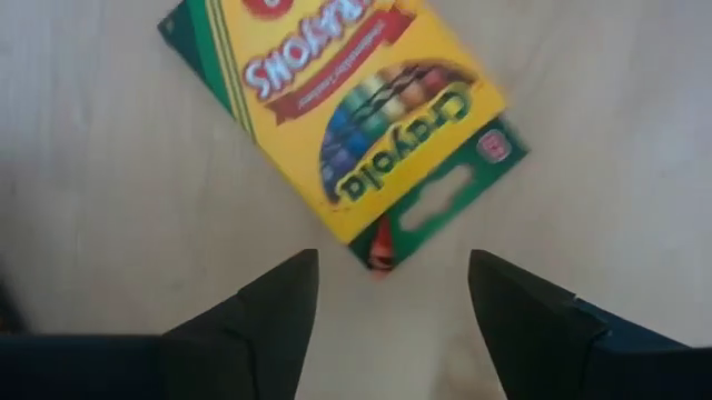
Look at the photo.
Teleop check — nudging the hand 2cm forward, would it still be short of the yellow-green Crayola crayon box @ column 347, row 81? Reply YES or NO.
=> YES
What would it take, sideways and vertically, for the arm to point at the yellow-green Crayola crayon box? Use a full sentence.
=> Centering the claw on the yellow-green Crayola crayon box means moving it 1.4cm to the left and 5.3cm up.
